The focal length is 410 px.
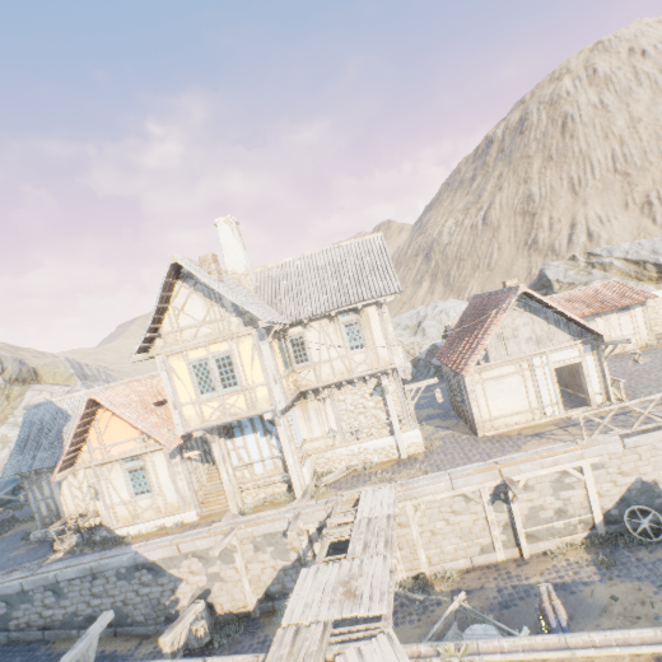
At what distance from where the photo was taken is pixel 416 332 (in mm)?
37911

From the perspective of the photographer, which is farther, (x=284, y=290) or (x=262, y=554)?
(x=284, y=290)

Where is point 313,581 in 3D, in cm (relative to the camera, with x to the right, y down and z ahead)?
(-42, 631, 1000)

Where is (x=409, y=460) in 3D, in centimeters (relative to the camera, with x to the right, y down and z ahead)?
(338, 558, 1709)

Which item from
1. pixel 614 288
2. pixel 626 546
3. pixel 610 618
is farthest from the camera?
pixel 614 288

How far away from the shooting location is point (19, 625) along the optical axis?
15940mm

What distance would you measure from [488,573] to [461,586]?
1076 millimetres

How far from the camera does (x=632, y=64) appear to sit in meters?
71.4

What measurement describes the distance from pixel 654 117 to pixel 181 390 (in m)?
79.0

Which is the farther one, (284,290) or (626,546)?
(284,290)

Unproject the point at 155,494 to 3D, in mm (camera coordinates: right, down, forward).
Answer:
(-7358, 6946, 17286)

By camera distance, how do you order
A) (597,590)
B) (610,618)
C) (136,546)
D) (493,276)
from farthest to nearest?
(493,276) > (136,546) > (597,590) > (610,618)

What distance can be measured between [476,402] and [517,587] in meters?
7.15

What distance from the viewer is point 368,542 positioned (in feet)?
36.2

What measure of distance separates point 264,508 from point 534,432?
11503mm

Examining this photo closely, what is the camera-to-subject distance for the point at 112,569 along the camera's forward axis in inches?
606

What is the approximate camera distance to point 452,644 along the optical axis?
693 cm

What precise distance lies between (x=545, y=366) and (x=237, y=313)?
13.0 m

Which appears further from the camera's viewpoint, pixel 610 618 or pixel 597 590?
pixel 597 590

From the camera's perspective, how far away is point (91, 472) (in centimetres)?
1756

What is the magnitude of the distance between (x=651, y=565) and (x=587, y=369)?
25.2 feet

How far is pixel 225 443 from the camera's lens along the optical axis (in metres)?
16.8

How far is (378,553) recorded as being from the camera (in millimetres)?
10461
